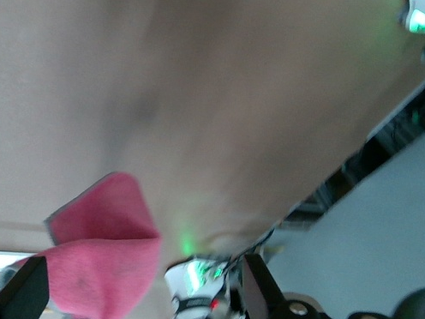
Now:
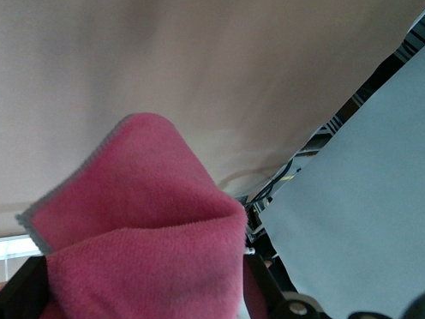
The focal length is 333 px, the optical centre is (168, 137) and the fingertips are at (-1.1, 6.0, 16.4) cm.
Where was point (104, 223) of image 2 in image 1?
[89, 233]
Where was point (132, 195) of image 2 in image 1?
[106, 220]
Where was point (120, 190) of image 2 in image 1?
[100, 216]
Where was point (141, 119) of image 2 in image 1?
[120, 176]
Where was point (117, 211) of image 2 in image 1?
[97, 227]
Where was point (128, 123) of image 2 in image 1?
[111, 177]
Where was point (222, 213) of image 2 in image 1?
[151, 236]
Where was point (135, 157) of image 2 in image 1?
[112, 198]
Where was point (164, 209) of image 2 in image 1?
[122, 230]
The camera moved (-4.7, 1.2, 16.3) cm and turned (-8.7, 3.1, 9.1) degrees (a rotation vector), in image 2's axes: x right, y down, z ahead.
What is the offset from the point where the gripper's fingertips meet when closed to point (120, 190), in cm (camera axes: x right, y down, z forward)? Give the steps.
Match in image 1: (100, 216)
Lens distortion: small, but there's too little parallax to triangulate reliably
Estimated depth ≈ 17.5 cm
Right of the camera = (x - centre x) * depth / focal length = (120 - 168) * 17.5 / 333 = -2.5 cm
Down from the camera = (y - centre y) * depth / focal length = (190 - 137) * 17.5 / 333 = 2.8 cm
Offset = (right, down, depth) - fingertips = (-2.5, 2.8, 17.5) - (-1.1, 6.0, 16.4) = (-1.4, -3.2, 1.1) cm
Is that point where the fingertips would close? no
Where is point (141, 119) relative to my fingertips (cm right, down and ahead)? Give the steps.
Match in image 1: (120, 176)
Lens distortion: small, but there's too little parallax to triangulate reliably
Estimated depth ≈ 19.6 cm
Right of the camera = (x - centre x) * depth / focal length = (141 - 168) * 19.6 / 333 = -1.6 cm
Down from the camera = (y - centre y) * depth / focal length = (119 - 137) * 19.6 / 333 = -1.1 cm
Offset = (right, down, depth) - fingertips = (-1.6, -1.1, 19.6) - (-1.1, 6.0, 16.4) = (-0.5, -7.1, 3.2) cm
Is that point where the fingertips would close? no
